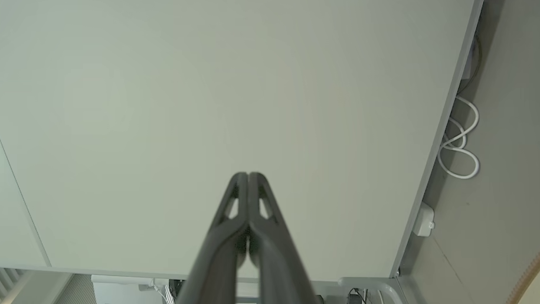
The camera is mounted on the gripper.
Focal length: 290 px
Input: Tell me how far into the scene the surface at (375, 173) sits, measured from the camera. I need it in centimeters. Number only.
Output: 79.5
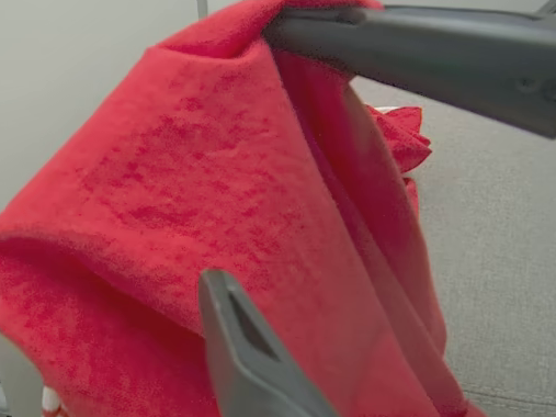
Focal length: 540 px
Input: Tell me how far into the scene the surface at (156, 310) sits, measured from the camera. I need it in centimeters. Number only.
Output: 12.4
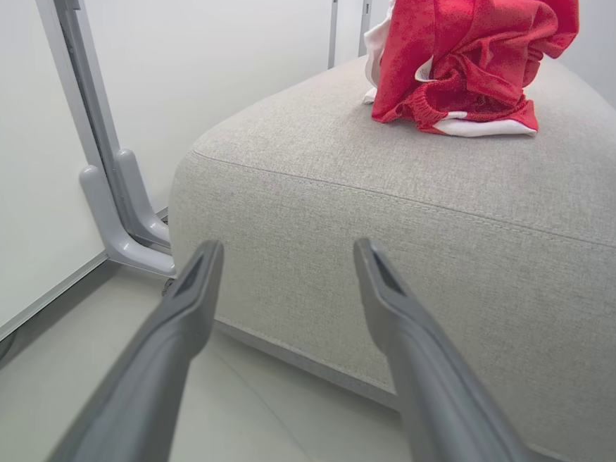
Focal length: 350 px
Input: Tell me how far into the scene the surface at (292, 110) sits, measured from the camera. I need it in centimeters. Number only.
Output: 42.1
